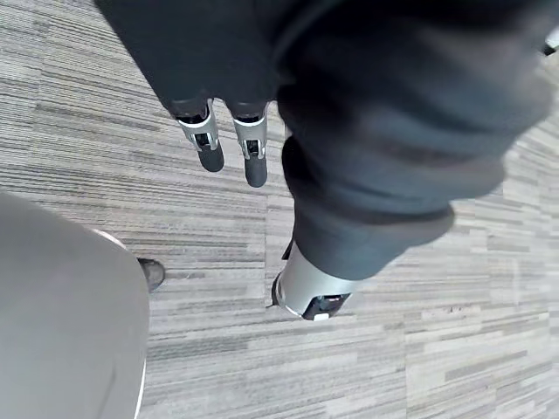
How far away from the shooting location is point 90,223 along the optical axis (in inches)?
19.92

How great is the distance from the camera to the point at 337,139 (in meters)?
0.066

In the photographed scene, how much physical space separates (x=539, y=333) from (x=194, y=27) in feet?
5.295

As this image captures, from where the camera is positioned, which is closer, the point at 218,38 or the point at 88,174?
the point at 218,38

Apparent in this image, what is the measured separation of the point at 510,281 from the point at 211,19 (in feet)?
4.527

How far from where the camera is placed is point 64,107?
0.504 metres

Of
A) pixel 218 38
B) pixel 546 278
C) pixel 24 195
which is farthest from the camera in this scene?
pixel 546 278

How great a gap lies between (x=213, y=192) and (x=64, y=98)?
0.327 metres

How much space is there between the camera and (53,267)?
12.4 centimetres

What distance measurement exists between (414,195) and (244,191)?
0.576 metres

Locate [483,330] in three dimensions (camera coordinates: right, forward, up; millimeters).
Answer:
(716, 957, -406)

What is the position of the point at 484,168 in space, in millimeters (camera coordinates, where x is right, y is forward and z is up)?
(53, 70, 13)

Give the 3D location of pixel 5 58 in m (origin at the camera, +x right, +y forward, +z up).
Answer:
(-0.517, 0.473, 0.296)

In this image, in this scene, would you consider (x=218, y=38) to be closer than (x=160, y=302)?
Yes

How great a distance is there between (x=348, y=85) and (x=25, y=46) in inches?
28.51

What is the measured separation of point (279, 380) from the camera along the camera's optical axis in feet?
2.063

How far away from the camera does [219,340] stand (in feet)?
1.902

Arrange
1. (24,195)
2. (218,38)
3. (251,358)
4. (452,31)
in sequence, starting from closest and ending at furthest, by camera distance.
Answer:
(452,31)
(218,38)
(24,195)
(251,358)

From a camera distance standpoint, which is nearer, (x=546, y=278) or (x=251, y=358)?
(x=251, y=358)

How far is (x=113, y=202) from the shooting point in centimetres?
52.3

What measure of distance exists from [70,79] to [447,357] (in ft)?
4.101

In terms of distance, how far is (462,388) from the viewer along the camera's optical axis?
2.903 ft

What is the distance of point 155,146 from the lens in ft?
1.844
